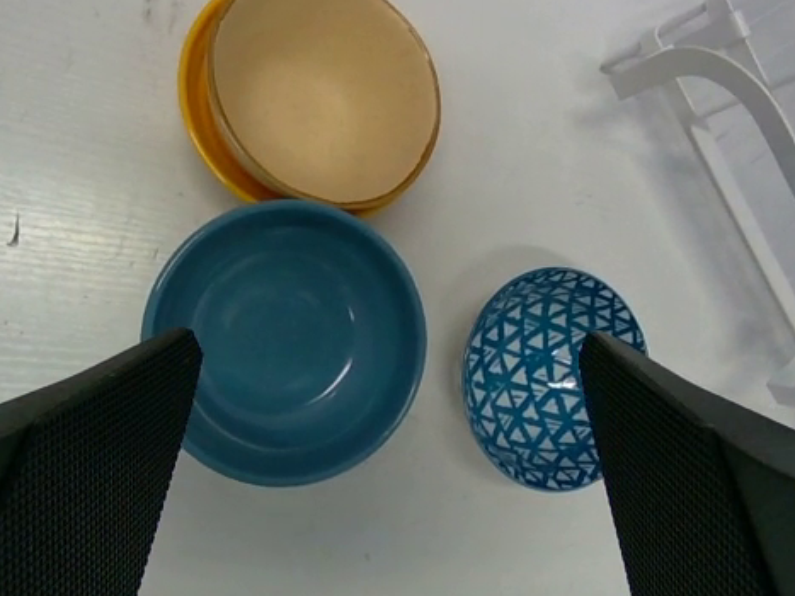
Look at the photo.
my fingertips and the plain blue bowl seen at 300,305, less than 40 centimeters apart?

yes

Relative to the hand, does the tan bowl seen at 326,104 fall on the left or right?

For the tan bowl seen at 326,104, it's left.

